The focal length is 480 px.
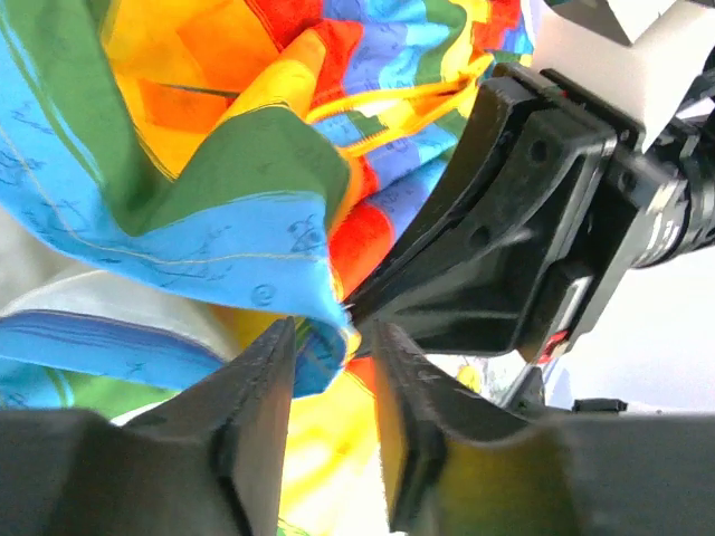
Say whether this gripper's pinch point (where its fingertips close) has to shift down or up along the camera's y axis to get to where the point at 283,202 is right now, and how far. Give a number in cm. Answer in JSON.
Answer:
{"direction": "up", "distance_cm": 4.4}

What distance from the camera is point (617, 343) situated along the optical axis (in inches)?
33.27

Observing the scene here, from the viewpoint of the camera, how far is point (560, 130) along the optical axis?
0.142 m

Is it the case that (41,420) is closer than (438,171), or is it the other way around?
(41,420)

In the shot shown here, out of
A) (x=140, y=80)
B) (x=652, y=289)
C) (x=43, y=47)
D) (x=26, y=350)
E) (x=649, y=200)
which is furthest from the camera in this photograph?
(x=652, y=289)

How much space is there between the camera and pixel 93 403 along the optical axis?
203 millimetres

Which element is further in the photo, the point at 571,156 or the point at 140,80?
the point at 140,80

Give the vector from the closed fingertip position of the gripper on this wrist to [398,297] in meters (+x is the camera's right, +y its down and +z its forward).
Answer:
(0.022, -0.009, 0.030)

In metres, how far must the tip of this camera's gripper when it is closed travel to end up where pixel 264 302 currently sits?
0.028

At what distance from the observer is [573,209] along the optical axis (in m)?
0.152

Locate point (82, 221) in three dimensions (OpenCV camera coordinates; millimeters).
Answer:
(-114, -19, 195)

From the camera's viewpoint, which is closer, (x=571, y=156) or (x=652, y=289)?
(x=571, y=156)

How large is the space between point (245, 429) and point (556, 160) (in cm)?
11.6

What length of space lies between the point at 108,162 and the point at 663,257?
228mm

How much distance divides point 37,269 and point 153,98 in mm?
103

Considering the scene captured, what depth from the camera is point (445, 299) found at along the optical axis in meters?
0.187

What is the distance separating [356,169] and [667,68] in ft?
0.756

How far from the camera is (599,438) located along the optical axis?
0.107 ft

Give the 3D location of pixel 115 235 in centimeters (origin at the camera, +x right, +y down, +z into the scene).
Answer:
(-10.3, -1.4, 20.0)

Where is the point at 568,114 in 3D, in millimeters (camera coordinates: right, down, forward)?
(65, -47, 149)

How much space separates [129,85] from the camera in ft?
0.759

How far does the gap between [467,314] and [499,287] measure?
0.017m

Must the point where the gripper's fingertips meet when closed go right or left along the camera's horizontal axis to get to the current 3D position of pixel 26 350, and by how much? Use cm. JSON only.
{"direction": "left", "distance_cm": 10.9}

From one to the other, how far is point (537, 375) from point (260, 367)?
65.8cm

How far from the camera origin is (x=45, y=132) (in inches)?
7.36

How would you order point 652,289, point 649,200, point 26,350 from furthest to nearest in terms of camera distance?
point 652,289 → point 26,350 → point 649,200

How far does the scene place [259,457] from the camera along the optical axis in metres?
0.080
